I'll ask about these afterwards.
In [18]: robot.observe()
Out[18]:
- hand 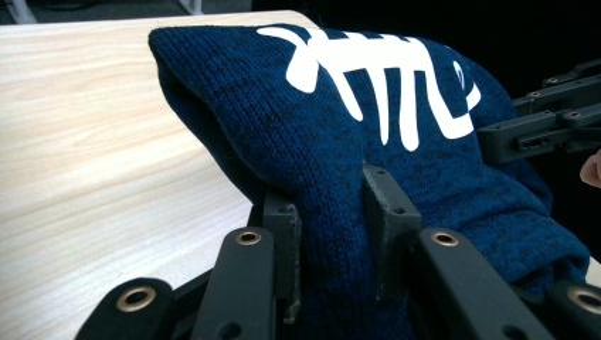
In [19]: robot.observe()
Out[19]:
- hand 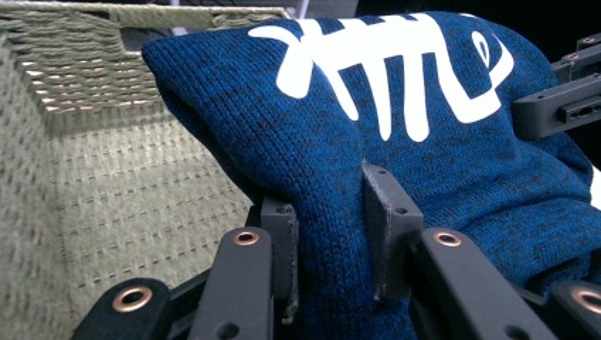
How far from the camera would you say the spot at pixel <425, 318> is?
roughly 6.1 cm
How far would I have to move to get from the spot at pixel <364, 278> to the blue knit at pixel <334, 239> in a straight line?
roughly 1.3 cm
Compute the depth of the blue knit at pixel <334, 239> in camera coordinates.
roughly 8.1 cm
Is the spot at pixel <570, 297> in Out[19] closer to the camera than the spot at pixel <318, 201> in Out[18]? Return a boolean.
true
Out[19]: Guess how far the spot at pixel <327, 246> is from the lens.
roughly 8.1 cm
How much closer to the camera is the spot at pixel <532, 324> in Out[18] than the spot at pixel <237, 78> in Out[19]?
3.9 cm
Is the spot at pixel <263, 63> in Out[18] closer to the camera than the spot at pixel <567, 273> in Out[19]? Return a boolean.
true
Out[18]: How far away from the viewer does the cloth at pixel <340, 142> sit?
roughly 9.0 cm
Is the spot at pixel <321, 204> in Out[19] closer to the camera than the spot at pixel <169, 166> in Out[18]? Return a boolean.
true
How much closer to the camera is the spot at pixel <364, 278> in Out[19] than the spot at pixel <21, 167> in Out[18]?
14.6 cm
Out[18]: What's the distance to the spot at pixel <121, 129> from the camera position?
roughly 27.6 cm
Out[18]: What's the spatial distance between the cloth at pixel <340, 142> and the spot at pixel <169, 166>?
roughly 21.7 cm
